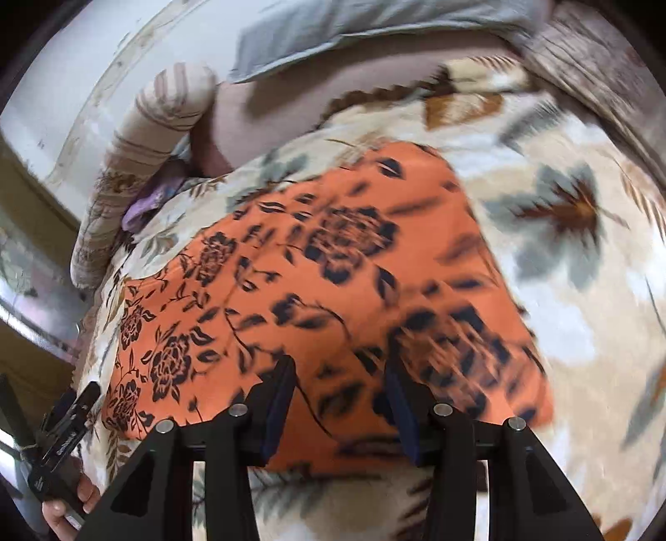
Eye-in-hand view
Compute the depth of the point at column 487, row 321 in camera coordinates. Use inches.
4.5 inches.
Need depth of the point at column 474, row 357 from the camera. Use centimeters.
11.1 centimeters.
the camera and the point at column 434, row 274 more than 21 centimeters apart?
Nope.
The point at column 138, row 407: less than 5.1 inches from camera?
Nope.
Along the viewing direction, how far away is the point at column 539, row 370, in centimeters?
9.2 centimeters.
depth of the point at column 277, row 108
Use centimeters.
36.8 centimeters.
